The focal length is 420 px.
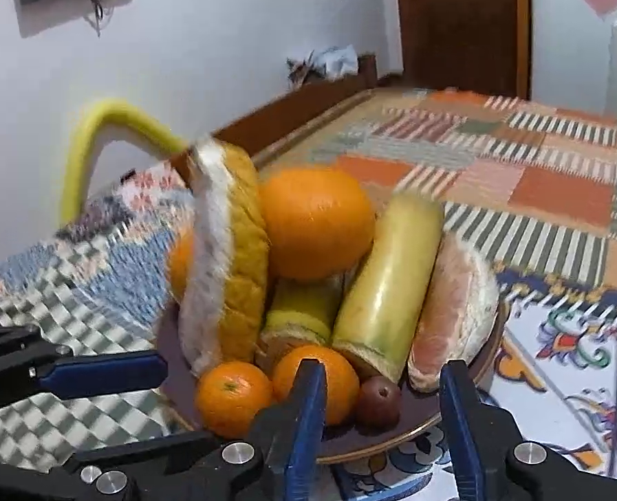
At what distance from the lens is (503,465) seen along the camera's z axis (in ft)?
0.221

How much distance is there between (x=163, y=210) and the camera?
43.3cm

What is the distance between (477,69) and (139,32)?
6.503 ft

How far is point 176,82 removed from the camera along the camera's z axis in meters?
1.420

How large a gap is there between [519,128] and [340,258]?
3.023 feet

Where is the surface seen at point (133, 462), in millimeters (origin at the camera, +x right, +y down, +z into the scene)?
(-57, 64, 113)

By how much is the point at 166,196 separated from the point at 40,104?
0.709 m

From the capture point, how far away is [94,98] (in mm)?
1176

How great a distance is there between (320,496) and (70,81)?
134.6cm

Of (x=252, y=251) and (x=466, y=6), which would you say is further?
(x=466, y=6)

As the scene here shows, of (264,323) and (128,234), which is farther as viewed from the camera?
(128,234)

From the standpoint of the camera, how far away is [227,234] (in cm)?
17.4

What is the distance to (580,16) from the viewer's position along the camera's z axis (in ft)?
4.519

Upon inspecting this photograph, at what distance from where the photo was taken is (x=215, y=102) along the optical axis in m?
1.600

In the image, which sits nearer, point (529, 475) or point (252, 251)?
point (529, 475)

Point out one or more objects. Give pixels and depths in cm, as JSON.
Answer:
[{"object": "big pomelo wedge", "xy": [223, 262], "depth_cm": 17.3}, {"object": "small dark red fruit", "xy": [379, 398], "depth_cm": 16.1}, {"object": "dark plate", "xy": [391, 438], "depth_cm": 15.0}]

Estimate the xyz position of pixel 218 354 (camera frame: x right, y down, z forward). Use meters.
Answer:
(-0.041, 0.046, 0.184)

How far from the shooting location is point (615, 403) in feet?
0.514
